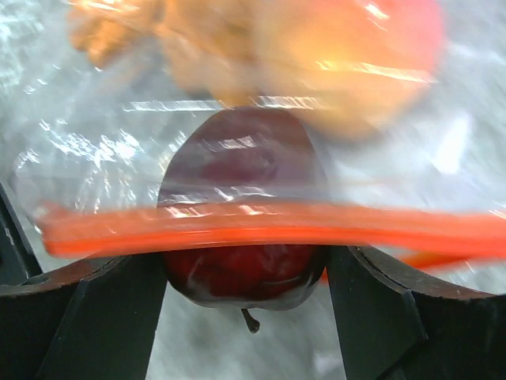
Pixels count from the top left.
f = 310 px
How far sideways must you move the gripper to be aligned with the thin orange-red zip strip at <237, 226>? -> Left: 0.2 cm
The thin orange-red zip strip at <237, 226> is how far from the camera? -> 10.7 cm
